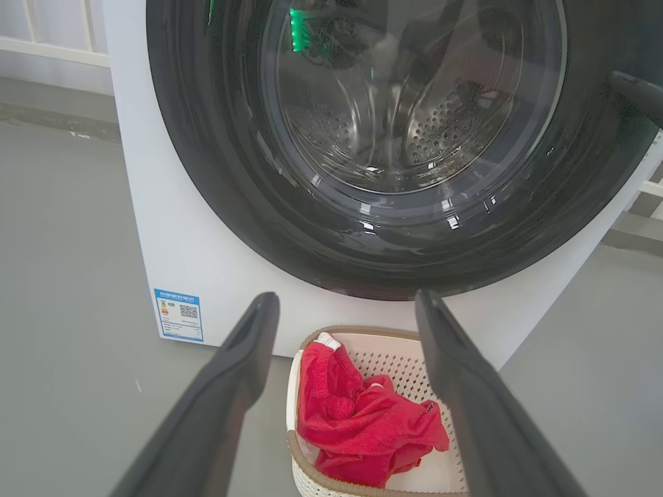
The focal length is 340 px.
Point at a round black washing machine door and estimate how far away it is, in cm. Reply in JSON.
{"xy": [234, 174], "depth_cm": 37.5}
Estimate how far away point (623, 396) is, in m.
0.744
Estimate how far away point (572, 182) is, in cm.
36.3
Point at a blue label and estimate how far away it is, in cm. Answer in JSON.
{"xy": [178, 314], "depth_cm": 55.5}
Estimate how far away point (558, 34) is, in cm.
30.6
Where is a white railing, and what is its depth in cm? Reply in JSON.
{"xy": [3, 43], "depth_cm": 104.4}
